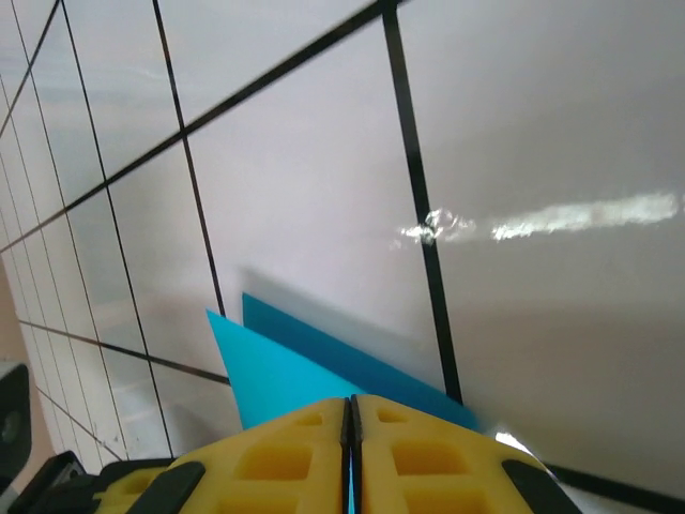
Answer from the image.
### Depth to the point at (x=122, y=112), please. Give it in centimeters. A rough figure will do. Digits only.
20

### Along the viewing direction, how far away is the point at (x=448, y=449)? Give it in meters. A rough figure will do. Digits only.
0.07

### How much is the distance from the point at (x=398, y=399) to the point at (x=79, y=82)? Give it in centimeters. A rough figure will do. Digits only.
24

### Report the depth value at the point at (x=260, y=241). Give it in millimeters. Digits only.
138

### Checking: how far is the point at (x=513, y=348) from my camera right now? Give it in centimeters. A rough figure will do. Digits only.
8

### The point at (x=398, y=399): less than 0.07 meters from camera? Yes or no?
No.

